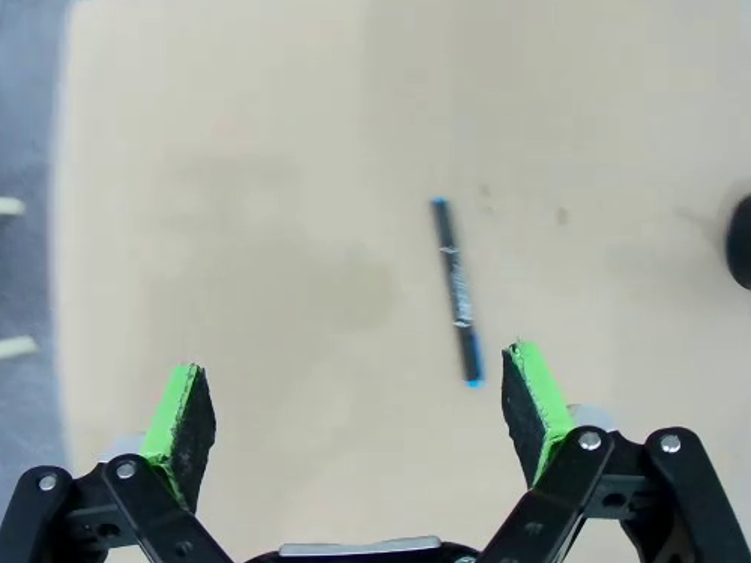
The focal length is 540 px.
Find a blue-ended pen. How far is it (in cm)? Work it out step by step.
Location: (470, 350)
Edges: (439, 197), (476, 385)
Apparent span = sqrt((476 - 439)^2 + (385 - 197)^2) = 192 px
True span ≈ 13.2 cm
Distance = focal length * true span / apparent span = 540 * 13.2 / 192 = 37.1 cm
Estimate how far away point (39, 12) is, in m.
1.343
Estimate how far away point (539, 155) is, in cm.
36.1
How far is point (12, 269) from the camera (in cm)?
130.0
